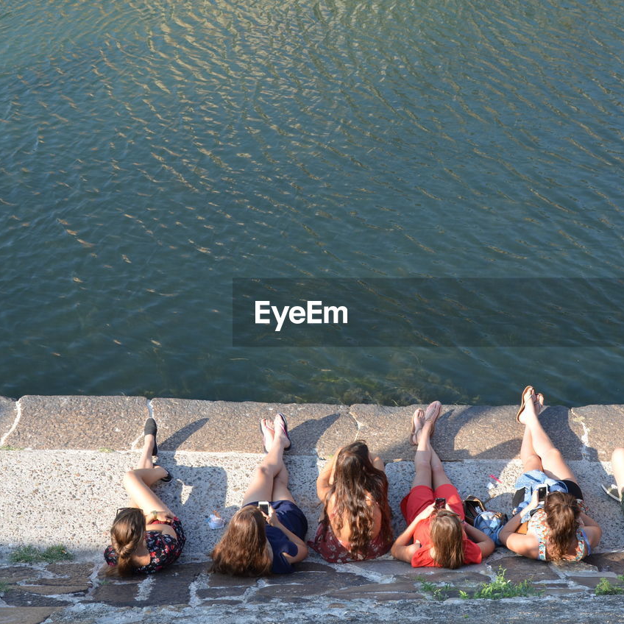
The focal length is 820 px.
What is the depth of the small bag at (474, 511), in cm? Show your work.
Edges: (479, 498), (465, 520)
Real span: about 18.9 cm
Span in pixels = sqrt((479 - 465)^2 + (520 - 498)^2) = 26 px
Distance = focal length * real span / span in pixels = 820 * 18.9 / 26 = 596.1 cm
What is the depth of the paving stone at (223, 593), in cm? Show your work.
Edges: (196, 590), (249, 588)
Real span: about 32.2 cm
Span in pixels = sqrt((249 - 196)^2 + (590 - 588)^2) = 53 px
Distance = focal length * real span / span in pixels = 820 * 32.2 / 53 = 498.2 cm
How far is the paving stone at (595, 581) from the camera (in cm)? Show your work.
Edges: (568, 579), (616, 580)
Real span: about 30.7 cm
Span in pixels = sqrt((616 - 568)^2 + (580 - 579)^2) = 48 px
Distance = focal length * real span / span in pixels = 820 * 30.7 / 48 = 524.5 cm
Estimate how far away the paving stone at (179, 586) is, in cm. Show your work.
Edges: (147, 603), (206, 564)
Real span: about 45.0 cm
Span in pixels = sqrt((206 - 147)^2 + (603 - 564)^2) = 71 px
Distance = focal length * real span / span in pixels = 820 * 45.0 / 71 = 519.7 cm
